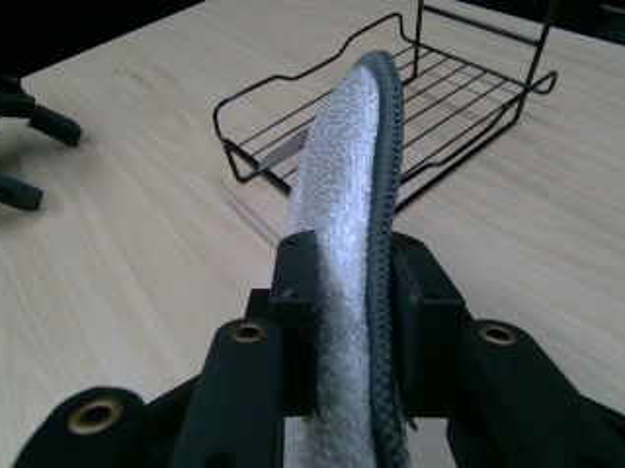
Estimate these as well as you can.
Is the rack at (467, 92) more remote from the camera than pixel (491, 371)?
Yes.
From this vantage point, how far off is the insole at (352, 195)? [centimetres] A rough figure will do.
Around 10 centimetres.
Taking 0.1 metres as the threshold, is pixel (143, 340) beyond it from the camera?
Yes.
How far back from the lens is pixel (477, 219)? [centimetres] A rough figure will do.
Around 28 centimetres.
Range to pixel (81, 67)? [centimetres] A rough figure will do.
Around 50 centimetres.
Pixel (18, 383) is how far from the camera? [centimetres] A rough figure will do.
Around 24 centimetres.
